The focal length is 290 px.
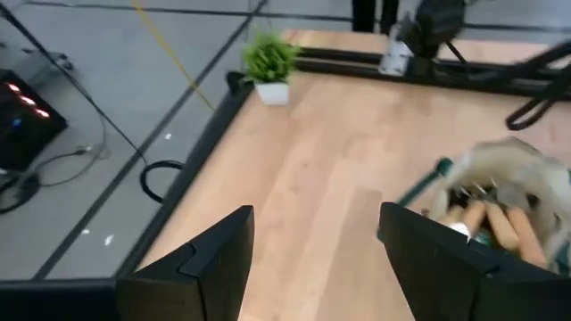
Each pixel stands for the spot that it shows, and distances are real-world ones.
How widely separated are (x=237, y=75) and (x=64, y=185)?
192.6 centimetres

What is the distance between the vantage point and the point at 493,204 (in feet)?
1.103

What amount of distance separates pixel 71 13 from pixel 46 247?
3536 mm

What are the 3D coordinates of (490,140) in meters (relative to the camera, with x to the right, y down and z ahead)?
(0.370, -0.042, 0.521)

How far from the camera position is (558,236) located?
0.281 m

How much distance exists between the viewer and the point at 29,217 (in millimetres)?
1858

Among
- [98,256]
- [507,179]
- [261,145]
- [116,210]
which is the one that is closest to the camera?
[507,179]

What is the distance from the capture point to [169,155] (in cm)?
197.2

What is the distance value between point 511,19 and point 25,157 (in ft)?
12.550

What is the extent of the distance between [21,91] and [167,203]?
2.365 meters

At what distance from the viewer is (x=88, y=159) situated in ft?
6.820

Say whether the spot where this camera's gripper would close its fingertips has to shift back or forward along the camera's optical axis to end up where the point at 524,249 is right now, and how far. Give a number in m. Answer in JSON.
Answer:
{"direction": "forward", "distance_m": 0.159}

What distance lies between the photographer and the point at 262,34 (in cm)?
56.2

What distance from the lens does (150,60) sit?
277.5cm

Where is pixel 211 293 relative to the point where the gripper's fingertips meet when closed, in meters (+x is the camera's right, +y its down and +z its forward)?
(-0.027, 0.011, -0.044)

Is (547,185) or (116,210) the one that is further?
(116,210)

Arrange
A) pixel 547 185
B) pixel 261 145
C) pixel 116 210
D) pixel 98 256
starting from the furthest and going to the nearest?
pixel 116 210
pixel 98 256
pixel 261 145
pixel 547 185

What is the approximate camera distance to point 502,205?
0.338 meters

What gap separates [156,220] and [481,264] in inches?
21.34

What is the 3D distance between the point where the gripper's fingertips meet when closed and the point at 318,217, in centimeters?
39.0

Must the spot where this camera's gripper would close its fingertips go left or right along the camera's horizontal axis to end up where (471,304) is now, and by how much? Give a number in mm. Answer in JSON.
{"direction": "right", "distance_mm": 28}

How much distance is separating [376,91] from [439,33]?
16.2 centimetres

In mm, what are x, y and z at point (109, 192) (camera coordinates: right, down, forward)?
(-1119, 182, 1797)

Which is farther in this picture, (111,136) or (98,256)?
(111,136)

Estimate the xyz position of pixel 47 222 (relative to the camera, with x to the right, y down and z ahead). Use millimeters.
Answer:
(-1519, 376, 1807)

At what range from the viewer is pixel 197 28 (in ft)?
9.807

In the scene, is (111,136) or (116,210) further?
(111,136)
